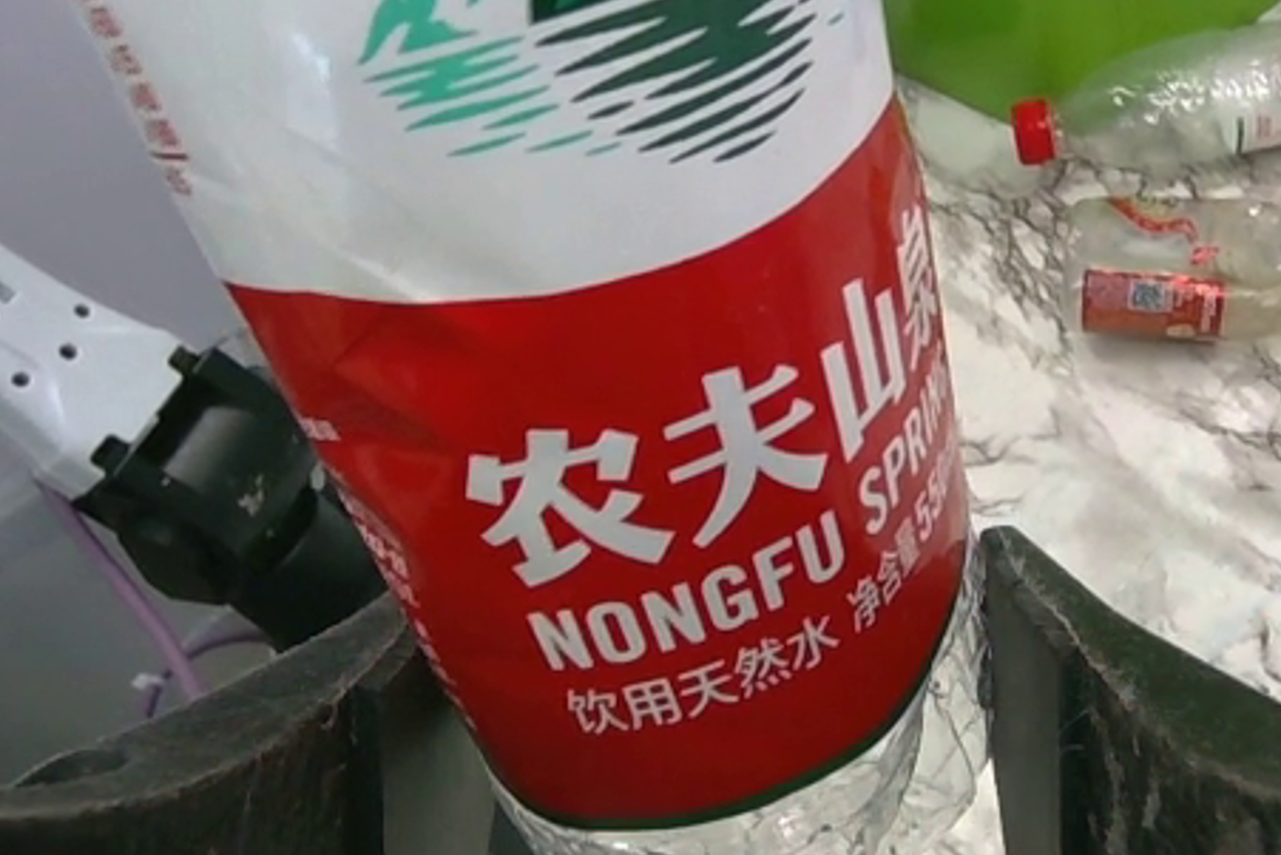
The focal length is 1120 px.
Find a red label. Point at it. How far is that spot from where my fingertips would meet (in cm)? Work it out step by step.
Where the fingertips would meet: pixel (760, 552), depth: about 14.9 cm
Red label: pixel (660, 498), depth: about 8.9 cm
Forward = object depth - fingertip depth = 8.9 - 14.9 = -6.0 cm
Right of the fingertips: about -0.6 cm
Down from the fingertips: about -1.2 cm
Total distance = sqrt(forward^2 + right^2 + down^2) = sqrt((-6.0)^2 + (-0.6)^2 + (-1.2)^2) = 6.1 cm
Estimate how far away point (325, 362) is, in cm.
8.3
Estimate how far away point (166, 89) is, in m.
0.075
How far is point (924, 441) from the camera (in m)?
0.108
